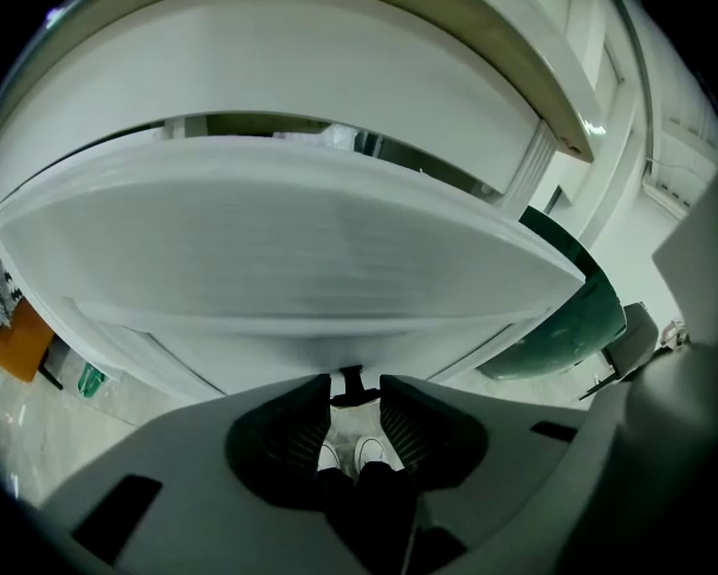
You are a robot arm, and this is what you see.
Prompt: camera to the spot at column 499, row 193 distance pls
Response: 14 centimetres

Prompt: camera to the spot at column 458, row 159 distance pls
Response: 11 centimetres

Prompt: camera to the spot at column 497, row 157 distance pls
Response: 11 centimetres

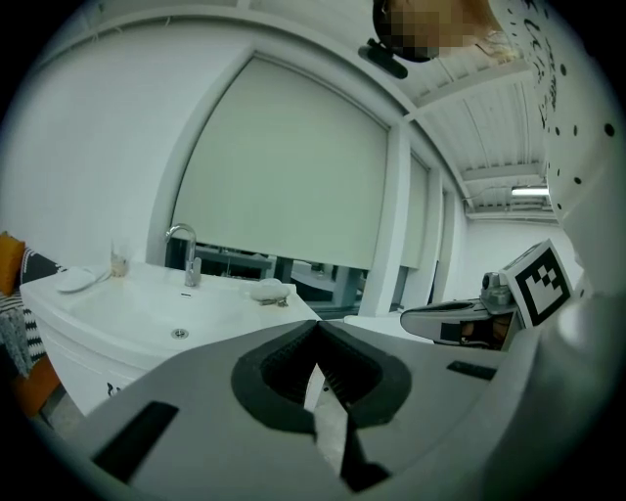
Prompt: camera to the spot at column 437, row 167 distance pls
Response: 163 centimetres

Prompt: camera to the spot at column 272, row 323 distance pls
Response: 46 centimetres

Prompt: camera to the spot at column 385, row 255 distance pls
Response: 122 centimetres

